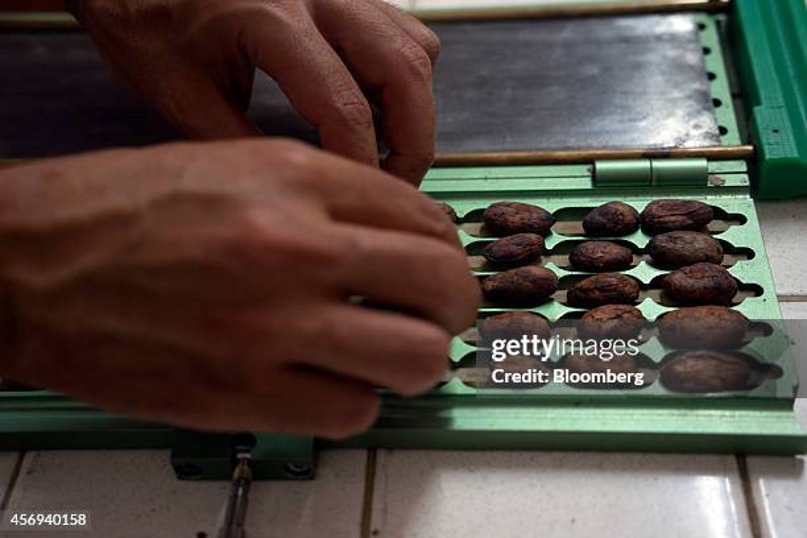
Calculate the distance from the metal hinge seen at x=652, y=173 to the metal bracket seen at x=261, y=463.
The segment joining the metal hinge seen at x=652, y=173 and the metal bracket seen at x=261, y=463 has a length of 15cm.
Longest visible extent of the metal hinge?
Measured end to end, the metal hinge is approximately 4cm.
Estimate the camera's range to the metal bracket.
In camera coordinates, the metal bracket has a depth of 35cm.
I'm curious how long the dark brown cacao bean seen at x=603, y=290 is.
The actual length of the dark brown cacao bean seen at x=603, y=290 is close to 2cm.
